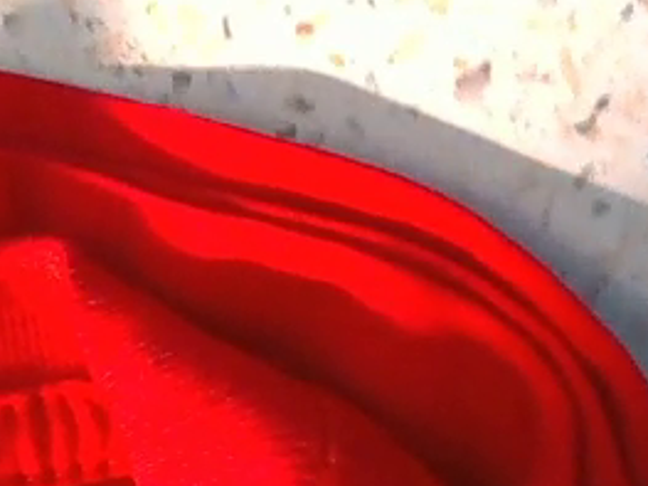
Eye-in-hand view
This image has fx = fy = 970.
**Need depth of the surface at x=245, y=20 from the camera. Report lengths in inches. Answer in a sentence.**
It's about 4.1 inches away.

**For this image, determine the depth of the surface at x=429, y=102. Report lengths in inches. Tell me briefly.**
Estimated at 3.7 inches.

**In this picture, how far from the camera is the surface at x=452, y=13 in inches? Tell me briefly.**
About 3.6 inches.

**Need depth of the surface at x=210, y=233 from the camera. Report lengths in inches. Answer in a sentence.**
It's 3.8 inches away.

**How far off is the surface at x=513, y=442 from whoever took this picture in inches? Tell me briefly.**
Depth: 3.2 inches.

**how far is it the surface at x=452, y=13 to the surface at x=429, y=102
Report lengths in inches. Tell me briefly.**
Straight line: 0.3 inches.

